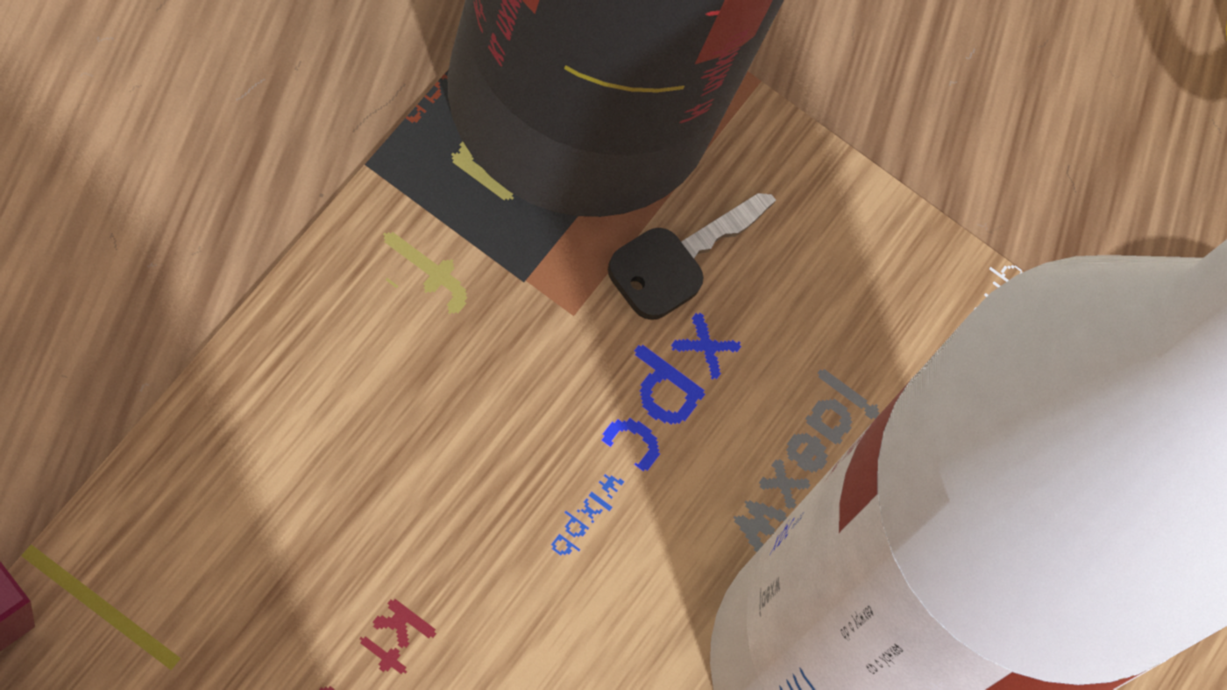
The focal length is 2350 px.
**What's the camera depth reading for the key near column 674, row 260?**
63.9 centimeters

**Can you tell how far the spot at pixel column 1046, row 43 is from the camera?**
69.2 centimeters

**what is distance of the spot at pixel column 753, row 559 to the camera**
59.0 centimeters

